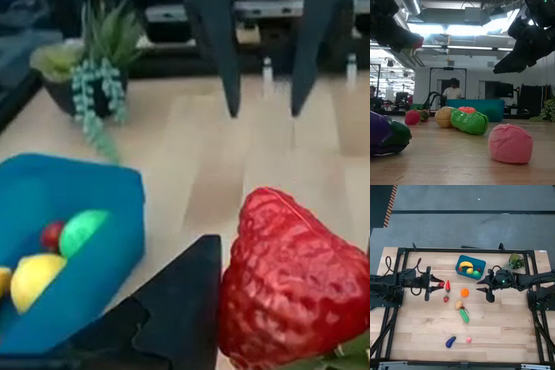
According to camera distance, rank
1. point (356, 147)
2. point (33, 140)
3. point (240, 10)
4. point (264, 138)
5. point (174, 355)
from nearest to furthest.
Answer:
1. point (174, 355)
2. point (240, 10)
3. point (356, 147)
4. point (264, 138)
5. point (33, 140)

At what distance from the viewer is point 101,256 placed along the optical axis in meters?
0.343

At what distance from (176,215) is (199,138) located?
129 mm

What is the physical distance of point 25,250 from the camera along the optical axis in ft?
1.413

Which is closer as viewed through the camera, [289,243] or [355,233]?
[289,243]

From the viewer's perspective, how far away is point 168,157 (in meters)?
0.521

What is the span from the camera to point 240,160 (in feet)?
1.637

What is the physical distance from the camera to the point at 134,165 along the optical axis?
51.8 centimetres

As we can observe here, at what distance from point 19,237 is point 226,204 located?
174 mm

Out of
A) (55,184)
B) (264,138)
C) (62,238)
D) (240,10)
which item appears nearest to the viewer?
(240,10)

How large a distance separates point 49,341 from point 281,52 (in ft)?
1.538

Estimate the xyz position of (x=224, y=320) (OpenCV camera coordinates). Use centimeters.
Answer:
(0.7, 2.4, 9.0)

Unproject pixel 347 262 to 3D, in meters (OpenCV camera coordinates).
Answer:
(0.029, 0.014, 0.088)

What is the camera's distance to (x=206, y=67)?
67.7cm

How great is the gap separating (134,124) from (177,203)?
16.6cm

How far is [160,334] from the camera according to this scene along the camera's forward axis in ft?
0.216

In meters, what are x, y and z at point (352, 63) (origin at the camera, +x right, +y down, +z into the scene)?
(0.212, -0.154, 0.619)

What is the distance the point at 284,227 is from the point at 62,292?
23.6 cm

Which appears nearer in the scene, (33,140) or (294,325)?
(294,325)

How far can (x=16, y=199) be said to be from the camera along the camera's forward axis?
43.3cm

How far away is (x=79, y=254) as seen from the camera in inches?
12.54

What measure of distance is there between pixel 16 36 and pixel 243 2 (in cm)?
325.5

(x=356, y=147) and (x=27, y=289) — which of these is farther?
(x=356, y=147)
